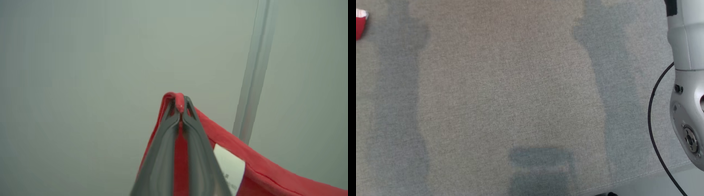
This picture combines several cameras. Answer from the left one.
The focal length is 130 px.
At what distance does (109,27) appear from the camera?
0.339 meters

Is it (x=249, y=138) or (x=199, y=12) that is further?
(x=249, y=138)

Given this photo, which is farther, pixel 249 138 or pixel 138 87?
pixel 249 138

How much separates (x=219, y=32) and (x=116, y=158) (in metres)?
0.480

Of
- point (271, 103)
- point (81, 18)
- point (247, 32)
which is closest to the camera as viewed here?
point (81, 18)

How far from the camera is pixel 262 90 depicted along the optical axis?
42.3 centimetres

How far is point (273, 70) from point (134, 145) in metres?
0.497

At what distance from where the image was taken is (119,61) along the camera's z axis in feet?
1.168

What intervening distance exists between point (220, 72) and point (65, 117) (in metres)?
0.464

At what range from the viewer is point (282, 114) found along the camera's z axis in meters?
0.447

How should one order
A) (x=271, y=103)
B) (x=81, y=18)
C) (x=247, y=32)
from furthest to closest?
1. (x=271, y=103)
2. (x=247, y=32)
3. (x=81, y=18)

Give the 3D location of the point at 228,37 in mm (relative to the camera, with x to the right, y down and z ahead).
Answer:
(160, -164, 379)

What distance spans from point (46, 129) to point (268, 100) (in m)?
0.683

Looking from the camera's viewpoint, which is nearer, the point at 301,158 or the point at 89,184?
the point at 89,184

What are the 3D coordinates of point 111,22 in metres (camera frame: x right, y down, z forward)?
(-0.161, -0.185, 0.337)

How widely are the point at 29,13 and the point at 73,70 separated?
0.178 meters

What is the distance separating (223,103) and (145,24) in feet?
1.049

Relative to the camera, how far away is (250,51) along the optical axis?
0.394 metres

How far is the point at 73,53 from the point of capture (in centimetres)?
34.0

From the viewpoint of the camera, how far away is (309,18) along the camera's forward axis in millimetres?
405

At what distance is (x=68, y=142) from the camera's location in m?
0.373

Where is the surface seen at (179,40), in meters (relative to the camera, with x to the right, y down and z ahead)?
(0.018, -0.148, 0.364)

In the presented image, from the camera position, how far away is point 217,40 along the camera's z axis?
377mm
